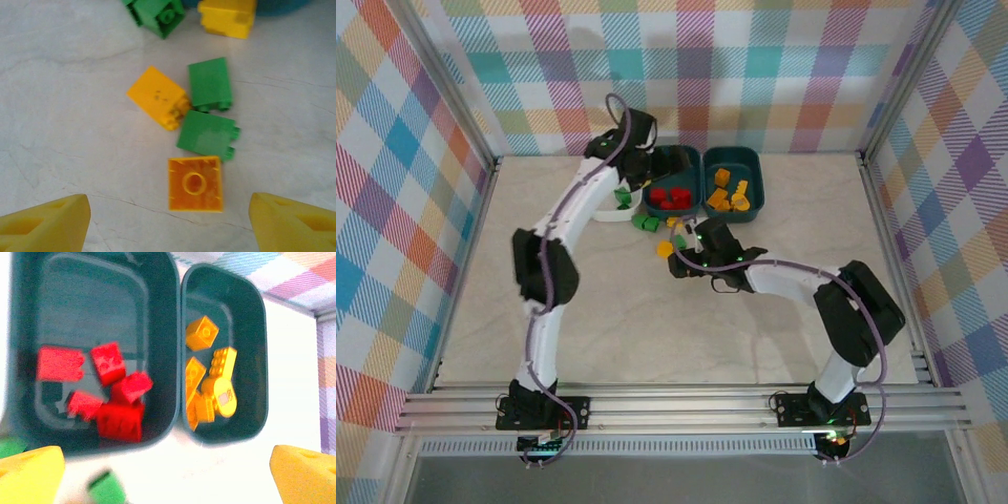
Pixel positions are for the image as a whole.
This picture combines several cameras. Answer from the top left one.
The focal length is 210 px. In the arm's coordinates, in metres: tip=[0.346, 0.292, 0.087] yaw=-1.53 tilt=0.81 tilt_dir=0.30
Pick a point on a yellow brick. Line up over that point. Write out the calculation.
Yellow brick: pixel (157, 104)
Where the gripper would land: (183, 201)
Offset right in the image ≈ -0.019 m
Offset up in the image ≈ 0.069 m
Image right, in the arm's axes = (cos(yaw), sin(yaw)) = (cos(-1.53), sin(-1.53)) = (0.041, -0.999)
Image up, in the arm's axes = (-sin(yaw), cos(yaw)) = (0.999, 0.041)
Move = offset right · image right + offset up · image up = -0.019 · (0.041, -0.999) + 0.069 · (0.999, 0.041) = (0.068, 0.022) m
New position = tip + move = (0.346, 0.292) + (0.068, 0.022) = (0.414, 0.314) m
Length of the move = √(0.068² + 0.022²) = 0.071 m
Lined up already (within 0.02 m)? 0.071 ≥ 0.02, so no
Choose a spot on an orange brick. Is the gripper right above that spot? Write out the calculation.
Orange brick: pixel (195, 183)
Where the gripper would land: (183, 201)
Offset right in the image ≈ 0.006 m
Offset up in the image ≈ 0.011 m
Image right, in the arm's axes = (cos(yaw), sin(yaw)) = (cos(-1.53), sin(-1.53)) = (0.041, -0.999)
Image up, in the arm's axes = (-sin(yaw), cos(yaw)) = (0.999, 0.041)
Move = offset right · image right + offset up · image up = 0.006 · (0.041, -0.999) + 0.011 · (0.999, 0.041) = (0.011, -0.006) m
New position = tip + move = (0.346, 0.292) + (0.011, -0.006) = (0.357, 0.286) m
Length of the move = √(0.011² + (-0.006)²) = 0.013 m
Lined up (within 0.02 m)? 0.013 < 0.02, so yes
